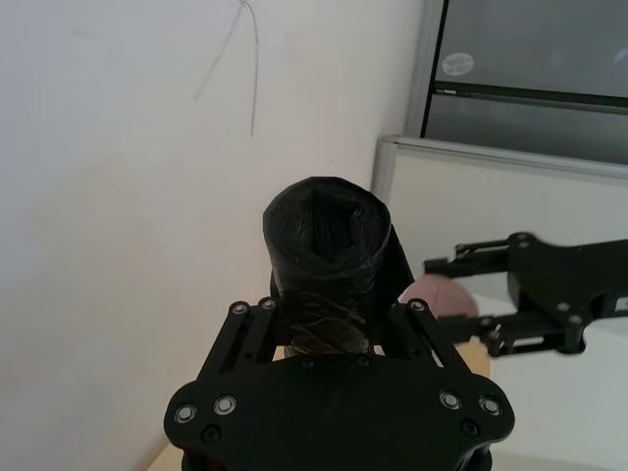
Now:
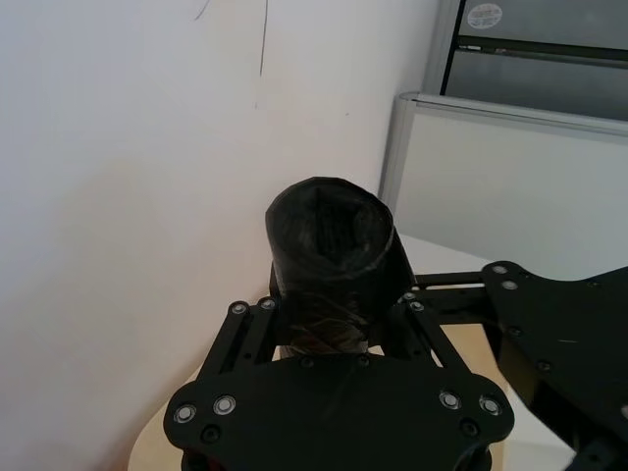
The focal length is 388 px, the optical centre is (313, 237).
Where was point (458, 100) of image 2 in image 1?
[438, 142]
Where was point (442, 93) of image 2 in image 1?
[422, 136]
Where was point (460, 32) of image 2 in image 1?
[436, 78]
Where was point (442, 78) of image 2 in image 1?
[421, 121]
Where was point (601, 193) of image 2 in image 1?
[576, 227]
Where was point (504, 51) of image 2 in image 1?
[479, 95]
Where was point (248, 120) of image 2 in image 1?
[238, 178]
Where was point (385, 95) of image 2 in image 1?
[368, 140]
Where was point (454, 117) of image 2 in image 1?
[435, 158]
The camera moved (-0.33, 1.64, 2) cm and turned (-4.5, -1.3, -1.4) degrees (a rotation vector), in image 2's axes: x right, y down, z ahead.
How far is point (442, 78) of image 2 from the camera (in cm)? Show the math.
In image 1: (421, 121)
Lens distortion: small
With the camera's turn undone = (421, 121) rotated by (4.5, 1.3, 1.4) degrees = (437, 89)
Shift in y = 89 − 78 = 11 px
Pixels from centre = 89 − 237 = -148 px
Depth = (focal length × move down − pixels from centre × move ahead) / shift = (388 × 1.64 − (-148) × 2) / 11 = (636.32 − (-296)) / 11 = 932.32 / 11 = 84.8 cm
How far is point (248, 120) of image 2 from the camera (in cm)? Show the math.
In image 1: (238, 178)
Lens distortion: small
With the camera's turn undone = (238, 178) rotated by (4.5, 1.3, 1.4) degrees = (248, 145)
Shift in y = 145 − 120 = 25 px
Pixels from centre = 145 − 237 = -92 px
Depth = (focal length × move down − pixels from centre × move ahead) / shift = (388 × 1.64 − (-92) × 2) / 25 = (636.32 − (-184)) / 25 = 820.32 / 25 = 32.8 cm
